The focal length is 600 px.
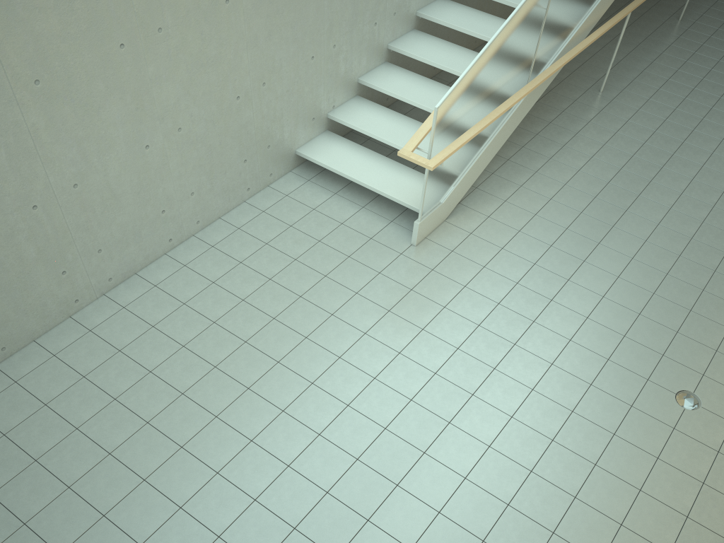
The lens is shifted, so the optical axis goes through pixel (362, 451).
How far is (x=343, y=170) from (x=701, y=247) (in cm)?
334

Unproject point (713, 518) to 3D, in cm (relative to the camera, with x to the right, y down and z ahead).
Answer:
(227, 43, 388)

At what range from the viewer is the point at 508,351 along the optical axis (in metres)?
4.62

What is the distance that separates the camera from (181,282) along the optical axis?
4.85 meters

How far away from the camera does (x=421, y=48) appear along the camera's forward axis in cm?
598

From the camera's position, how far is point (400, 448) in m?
4.06

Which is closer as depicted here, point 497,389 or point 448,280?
point 497,389

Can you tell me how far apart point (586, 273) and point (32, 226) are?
428 cm

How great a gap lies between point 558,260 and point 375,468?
275cm

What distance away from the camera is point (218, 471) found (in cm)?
388

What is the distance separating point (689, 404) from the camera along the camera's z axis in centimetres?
442

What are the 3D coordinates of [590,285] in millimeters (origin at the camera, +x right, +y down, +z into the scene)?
(1933, -1402, 5093)

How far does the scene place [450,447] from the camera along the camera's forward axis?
13.4 feet

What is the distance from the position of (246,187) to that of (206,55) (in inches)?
46.6

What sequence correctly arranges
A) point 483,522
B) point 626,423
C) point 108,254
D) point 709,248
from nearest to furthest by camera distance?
point 483,522
point 626,423
point 108,254
point 709,248

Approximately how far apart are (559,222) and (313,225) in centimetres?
228

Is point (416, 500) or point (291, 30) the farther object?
point (291, 30)

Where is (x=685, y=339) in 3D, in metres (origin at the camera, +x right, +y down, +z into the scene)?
(2.58, -0.89, 4.79)

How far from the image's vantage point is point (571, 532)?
3.77 metres

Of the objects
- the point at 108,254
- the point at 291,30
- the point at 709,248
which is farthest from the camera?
the point at 709,248

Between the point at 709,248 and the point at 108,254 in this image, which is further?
the point at 709,248

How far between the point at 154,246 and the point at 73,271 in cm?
75

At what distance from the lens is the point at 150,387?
13.9ft
